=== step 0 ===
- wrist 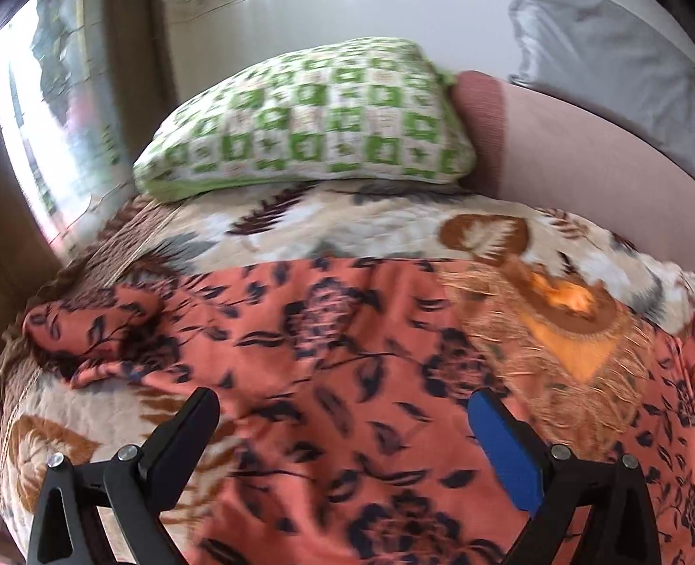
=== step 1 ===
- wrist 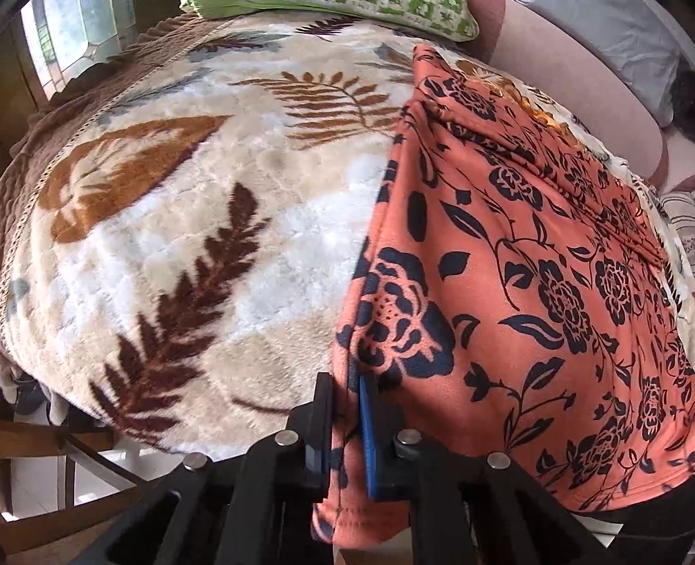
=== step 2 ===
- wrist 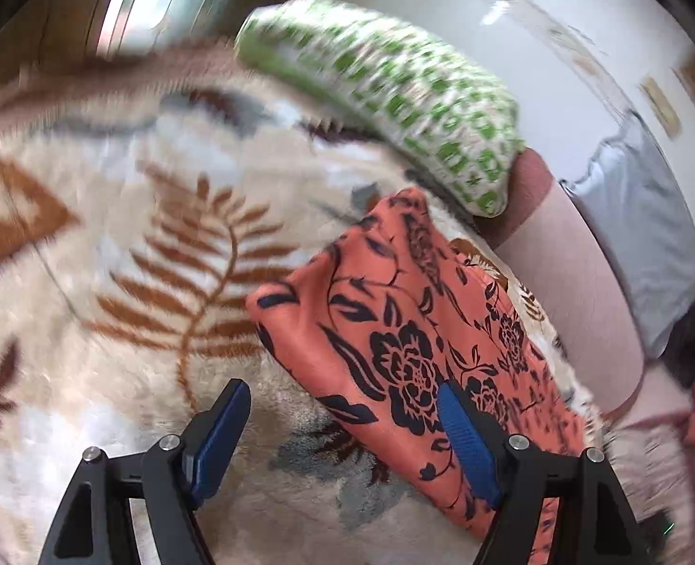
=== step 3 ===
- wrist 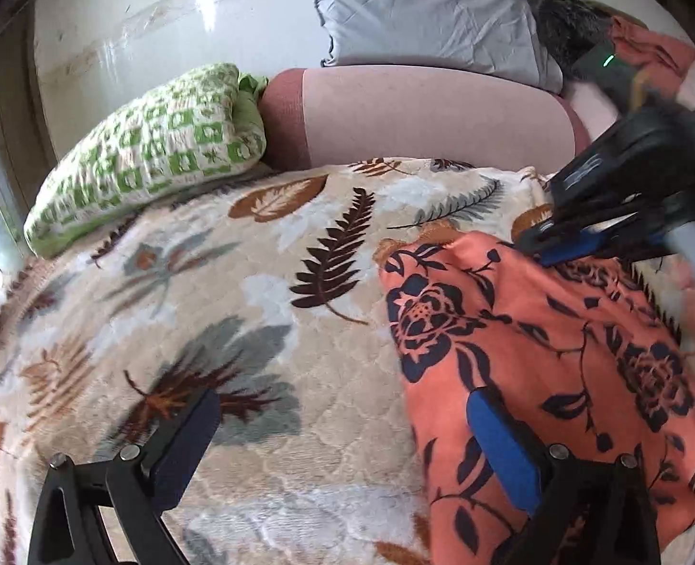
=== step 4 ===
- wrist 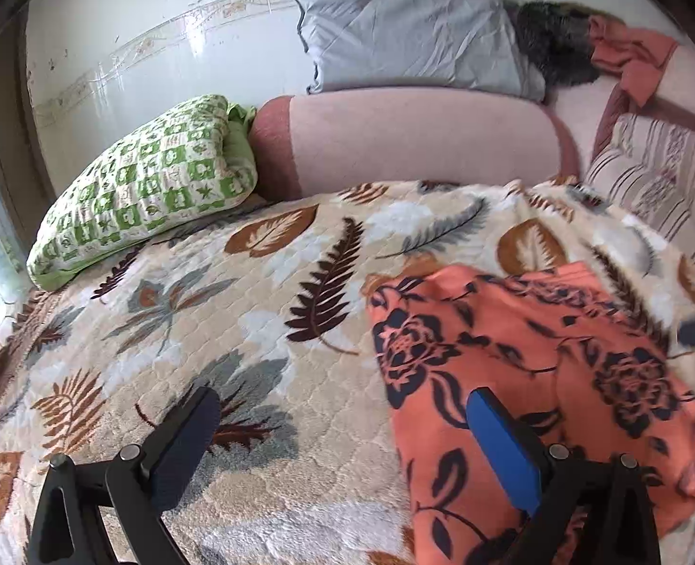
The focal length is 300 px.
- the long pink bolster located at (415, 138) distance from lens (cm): 53.3
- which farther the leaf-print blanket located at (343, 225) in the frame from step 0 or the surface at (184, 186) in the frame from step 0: surface at (184, 186) in the frame from step 0
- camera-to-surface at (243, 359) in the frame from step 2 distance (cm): 13.9
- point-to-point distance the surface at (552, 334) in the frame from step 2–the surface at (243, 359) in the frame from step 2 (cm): 59.0
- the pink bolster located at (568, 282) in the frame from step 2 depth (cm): 50.2
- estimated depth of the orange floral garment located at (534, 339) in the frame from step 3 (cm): 13.4
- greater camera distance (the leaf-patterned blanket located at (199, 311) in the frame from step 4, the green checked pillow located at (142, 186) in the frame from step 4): green checked pillow
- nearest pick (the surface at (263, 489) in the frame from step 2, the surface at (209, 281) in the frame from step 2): surface at (263, 489) in the frame from step 2
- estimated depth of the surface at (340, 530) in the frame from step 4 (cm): 12.0
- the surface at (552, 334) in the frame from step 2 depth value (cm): 48.8
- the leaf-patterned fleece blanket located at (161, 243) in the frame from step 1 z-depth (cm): 13.9
